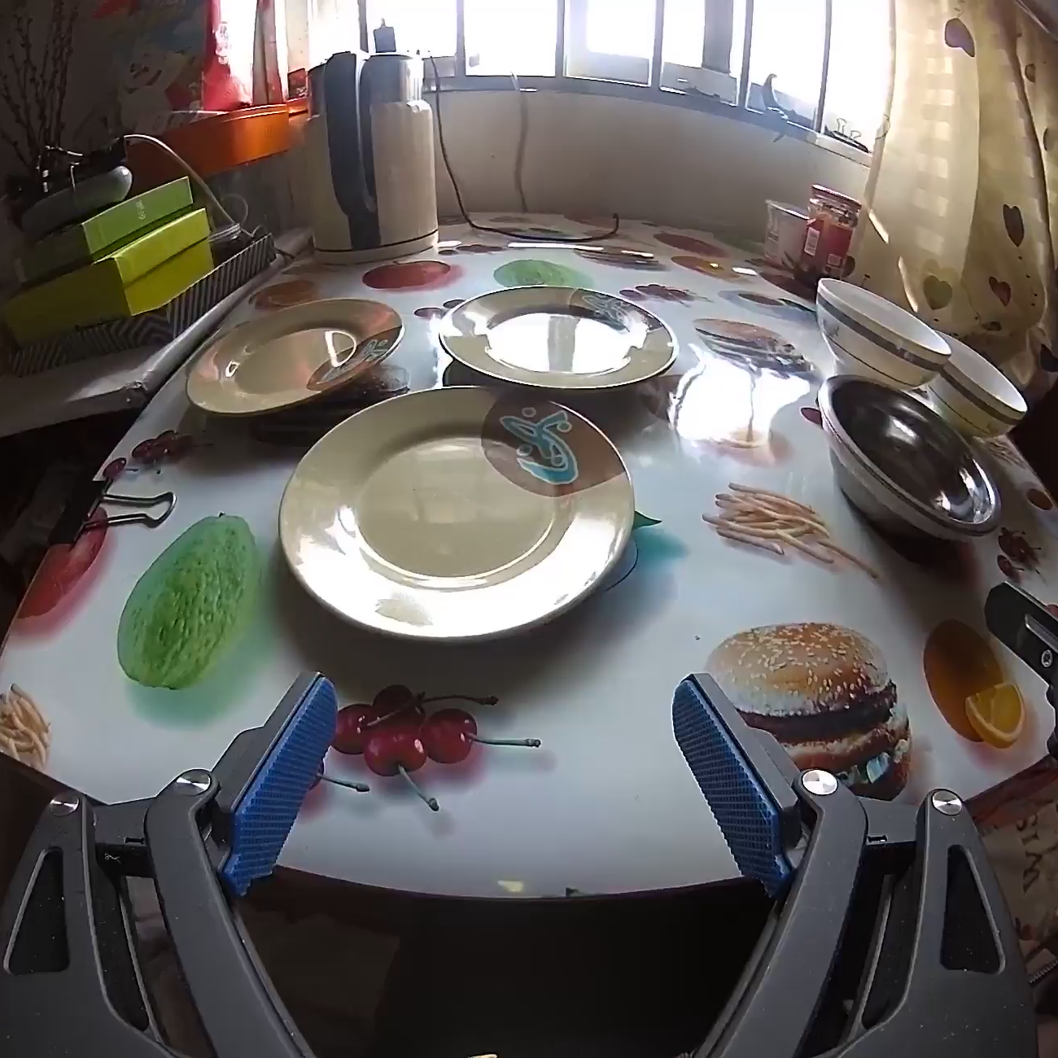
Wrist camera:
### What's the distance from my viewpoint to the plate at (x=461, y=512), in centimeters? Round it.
Roughly 21 cm

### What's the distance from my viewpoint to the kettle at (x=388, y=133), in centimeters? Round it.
Roughly 35 cm

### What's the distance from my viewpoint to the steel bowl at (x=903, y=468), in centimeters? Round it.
Roughly 23 cm

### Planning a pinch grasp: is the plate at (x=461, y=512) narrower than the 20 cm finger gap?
Yes

